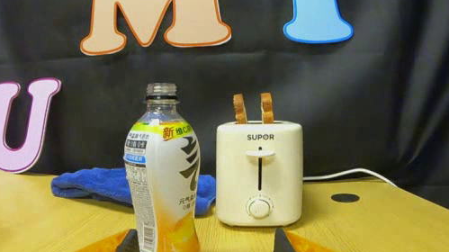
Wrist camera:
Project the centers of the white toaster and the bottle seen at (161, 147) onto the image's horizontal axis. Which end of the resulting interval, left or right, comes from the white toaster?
Right
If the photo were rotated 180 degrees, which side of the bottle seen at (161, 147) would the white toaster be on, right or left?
Left
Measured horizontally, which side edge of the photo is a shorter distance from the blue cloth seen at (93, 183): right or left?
Left
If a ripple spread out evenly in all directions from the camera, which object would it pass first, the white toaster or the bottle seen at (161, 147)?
The bottle
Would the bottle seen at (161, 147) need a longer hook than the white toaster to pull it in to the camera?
No
